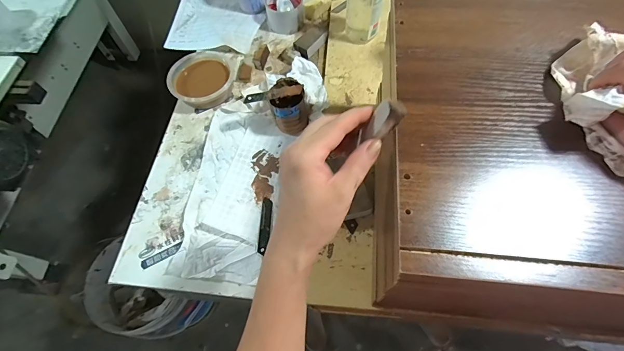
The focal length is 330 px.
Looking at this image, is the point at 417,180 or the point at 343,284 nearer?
the point at 417,180

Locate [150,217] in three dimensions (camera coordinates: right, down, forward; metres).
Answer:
(-0.268, 0.070, 0.541)

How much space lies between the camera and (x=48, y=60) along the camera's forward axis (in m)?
1.271

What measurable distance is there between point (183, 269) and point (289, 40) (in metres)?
0.518

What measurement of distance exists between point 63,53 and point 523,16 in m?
1.609

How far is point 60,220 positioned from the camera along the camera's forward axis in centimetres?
148.9

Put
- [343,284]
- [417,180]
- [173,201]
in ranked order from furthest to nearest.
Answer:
[173,201] > [343,284] > [417,180]

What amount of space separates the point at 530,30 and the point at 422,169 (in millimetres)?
215

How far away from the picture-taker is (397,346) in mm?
1169

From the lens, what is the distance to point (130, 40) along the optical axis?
5.585 ft

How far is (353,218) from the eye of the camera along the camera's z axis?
1.658 feet

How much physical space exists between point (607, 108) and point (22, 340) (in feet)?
6.274

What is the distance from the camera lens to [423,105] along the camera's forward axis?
12.04 inches

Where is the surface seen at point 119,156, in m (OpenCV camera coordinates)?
(-1.013, -0.100, 1.719)

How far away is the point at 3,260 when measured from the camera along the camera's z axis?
746 millimetres

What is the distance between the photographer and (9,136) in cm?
75.6

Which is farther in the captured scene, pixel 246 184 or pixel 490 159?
pixel 246 184

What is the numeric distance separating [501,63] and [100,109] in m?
1.899

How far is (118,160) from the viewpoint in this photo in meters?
1.713

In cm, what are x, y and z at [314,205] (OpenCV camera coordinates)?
(0.2, 2.4, 25.6)

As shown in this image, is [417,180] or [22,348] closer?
[417,180]

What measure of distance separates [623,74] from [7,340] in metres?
1.961

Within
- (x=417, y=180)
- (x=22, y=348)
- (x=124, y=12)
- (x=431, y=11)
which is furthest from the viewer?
(x=124, y=12)
